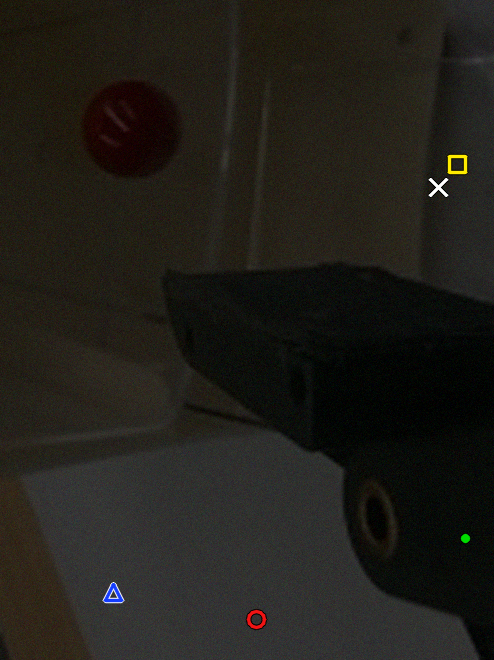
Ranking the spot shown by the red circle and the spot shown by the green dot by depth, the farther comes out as the spot shown by the red circle.
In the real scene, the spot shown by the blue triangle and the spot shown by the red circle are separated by 8.9 cm, point to point.
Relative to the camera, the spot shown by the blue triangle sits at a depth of 38.9 cm.
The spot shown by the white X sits 26.0 cm from the camera.
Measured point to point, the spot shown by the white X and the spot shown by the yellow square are 1.0 cm apart.
